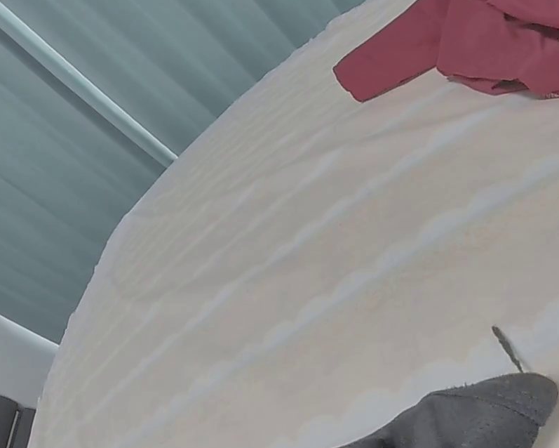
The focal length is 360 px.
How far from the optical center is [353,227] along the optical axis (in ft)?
0.76

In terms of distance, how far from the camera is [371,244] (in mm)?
205

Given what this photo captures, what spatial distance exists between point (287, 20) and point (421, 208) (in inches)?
54.15

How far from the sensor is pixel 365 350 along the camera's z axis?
0.16m

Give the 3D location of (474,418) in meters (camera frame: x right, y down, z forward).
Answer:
(0.053, 0.053, 0.081)

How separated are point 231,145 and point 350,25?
1.264 ft

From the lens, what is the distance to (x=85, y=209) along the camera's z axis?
6.001 ft

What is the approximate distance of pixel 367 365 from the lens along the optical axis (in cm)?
15.0

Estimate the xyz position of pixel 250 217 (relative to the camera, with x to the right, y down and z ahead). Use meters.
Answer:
(-0.029, -0.007, 0.378)

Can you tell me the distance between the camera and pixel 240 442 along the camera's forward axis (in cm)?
18.2

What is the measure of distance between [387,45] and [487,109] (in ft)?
0.46

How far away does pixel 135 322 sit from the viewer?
476mm

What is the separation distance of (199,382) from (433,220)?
7.70 inches

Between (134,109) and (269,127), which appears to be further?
(134,109)

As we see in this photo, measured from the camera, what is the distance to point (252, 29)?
1.38 m

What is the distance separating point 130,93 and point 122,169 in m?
0.35

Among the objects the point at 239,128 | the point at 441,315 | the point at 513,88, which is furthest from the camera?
the point at 239,128

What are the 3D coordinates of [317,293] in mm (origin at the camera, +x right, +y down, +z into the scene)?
(21, 40, 213)

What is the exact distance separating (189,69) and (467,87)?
4.545ft

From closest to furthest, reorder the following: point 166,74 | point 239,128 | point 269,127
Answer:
point 269,127 → point 239,128 → point 166,74

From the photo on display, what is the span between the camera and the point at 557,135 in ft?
0.51

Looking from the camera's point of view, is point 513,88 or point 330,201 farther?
point 330,201

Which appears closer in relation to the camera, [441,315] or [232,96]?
[441,315]
